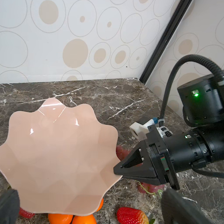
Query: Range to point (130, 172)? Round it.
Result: 27 centimeters
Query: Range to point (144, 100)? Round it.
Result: 67 centimeters
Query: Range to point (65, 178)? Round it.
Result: 28 centimeters
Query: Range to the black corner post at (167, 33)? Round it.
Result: 73 centimeters
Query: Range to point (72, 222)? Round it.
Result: 24 centimeters
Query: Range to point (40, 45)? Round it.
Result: 45 centimeters
